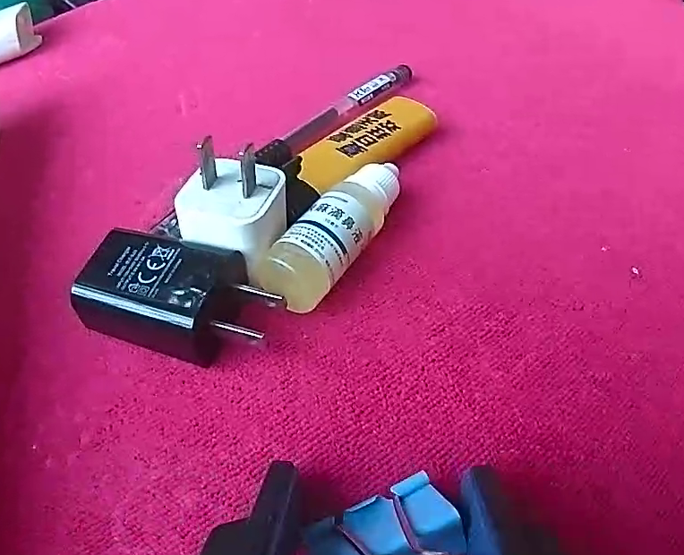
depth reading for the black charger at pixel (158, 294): 0.14 m
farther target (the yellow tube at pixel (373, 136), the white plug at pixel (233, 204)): the yellow tube
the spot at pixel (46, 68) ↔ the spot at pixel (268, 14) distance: 0.14 m
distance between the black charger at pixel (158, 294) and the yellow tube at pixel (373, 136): 0.10 m
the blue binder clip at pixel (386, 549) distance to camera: 0.10 m
